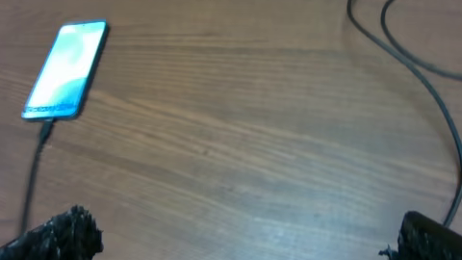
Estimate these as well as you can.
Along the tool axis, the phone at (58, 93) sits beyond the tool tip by 29.4 centimetres.
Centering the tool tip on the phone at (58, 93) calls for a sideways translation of 24.5 centimetres to the left.
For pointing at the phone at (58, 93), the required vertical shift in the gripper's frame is down.
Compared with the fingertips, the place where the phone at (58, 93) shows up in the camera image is higher.
